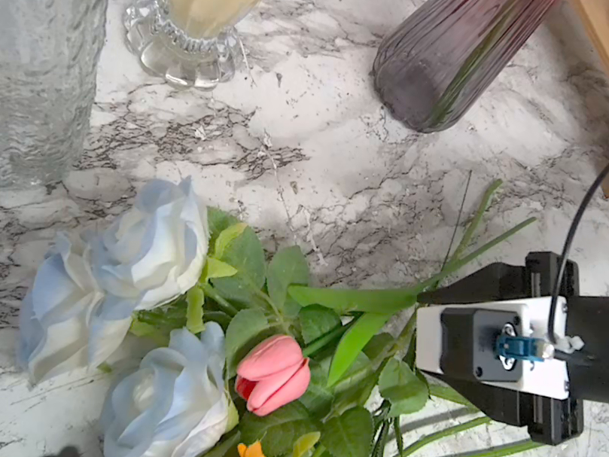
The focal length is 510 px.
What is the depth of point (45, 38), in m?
0.21
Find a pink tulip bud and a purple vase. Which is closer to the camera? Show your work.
Pink tulip bud: at (272, 382), depth ~ 26.2 cm
Purple vase: at (442, 56), depth ~ 41.3 cm
Depths: 26.2 < 41.3
Closer: pink tulip bud
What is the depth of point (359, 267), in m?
0.40
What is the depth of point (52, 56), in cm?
21.7
